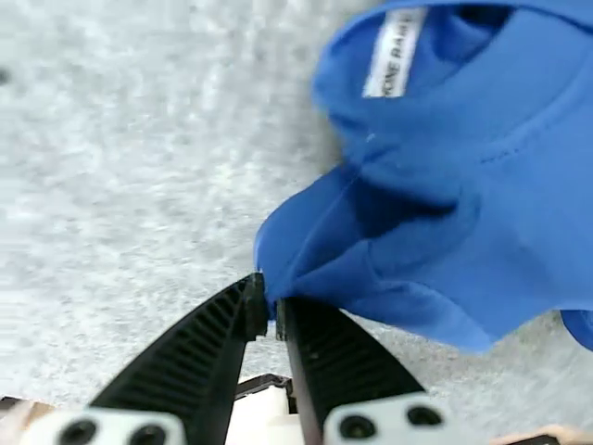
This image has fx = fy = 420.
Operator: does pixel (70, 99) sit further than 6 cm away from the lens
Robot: Yes.
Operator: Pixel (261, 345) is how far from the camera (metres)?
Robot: 0.222 m.
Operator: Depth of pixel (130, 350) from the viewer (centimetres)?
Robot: 21.5 cm.
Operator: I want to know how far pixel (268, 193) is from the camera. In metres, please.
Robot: 0.162 m.
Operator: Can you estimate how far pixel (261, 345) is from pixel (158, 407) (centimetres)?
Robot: 14.5 cm.
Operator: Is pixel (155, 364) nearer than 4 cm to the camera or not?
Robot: No.
